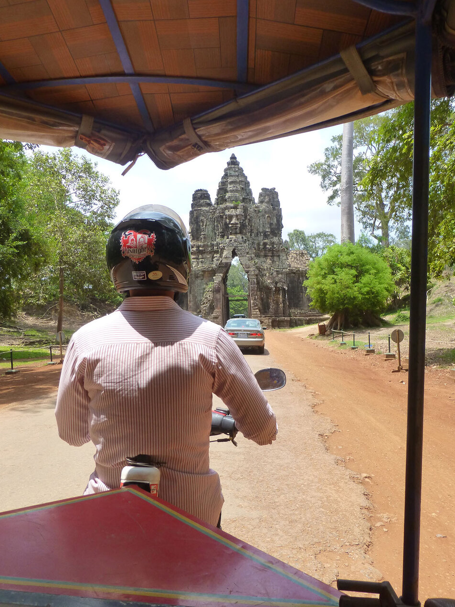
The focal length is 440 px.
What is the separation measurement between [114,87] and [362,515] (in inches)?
161

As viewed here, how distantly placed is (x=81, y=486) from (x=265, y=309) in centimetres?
3589

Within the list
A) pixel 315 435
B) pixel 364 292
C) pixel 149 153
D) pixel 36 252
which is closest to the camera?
pixel 149 153

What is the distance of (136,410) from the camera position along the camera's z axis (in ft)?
5.42

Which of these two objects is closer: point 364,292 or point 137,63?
point 137,63

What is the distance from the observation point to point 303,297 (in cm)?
4556

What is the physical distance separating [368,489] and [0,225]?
1480 cm

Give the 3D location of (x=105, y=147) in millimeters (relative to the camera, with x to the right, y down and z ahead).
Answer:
(-893, -1144, 3201)

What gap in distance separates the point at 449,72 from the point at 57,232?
69.7 ft

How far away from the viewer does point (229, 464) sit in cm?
545

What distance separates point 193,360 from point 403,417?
682 cm

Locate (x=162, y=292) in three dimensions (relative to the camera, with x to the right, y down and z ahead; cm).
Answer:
(-29, -5, 196)

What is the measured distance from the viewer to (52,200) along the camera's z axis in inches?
914

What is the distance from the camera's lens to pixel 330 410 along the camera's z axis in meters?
8.07

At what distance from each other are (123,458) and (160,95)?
7.57 ft

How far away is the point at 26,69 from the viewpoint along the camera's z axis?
2623 mm

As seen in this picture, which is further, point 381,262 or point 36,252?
point 381,262

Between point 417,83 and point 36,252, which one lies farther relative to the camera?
point 36,252

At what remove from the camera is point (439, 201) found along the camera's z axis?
11.8 metres

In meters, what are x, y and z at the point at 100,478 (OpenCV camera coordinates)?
(-0.51, 0.71, 1.76)

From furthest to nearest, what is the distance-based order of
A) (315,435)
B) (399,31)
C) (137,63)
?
(315,435)
(137,63)
(399,31)

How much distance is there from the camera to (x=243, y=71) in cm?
258

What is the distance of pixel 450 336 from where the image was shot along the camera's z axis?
60.0 ft
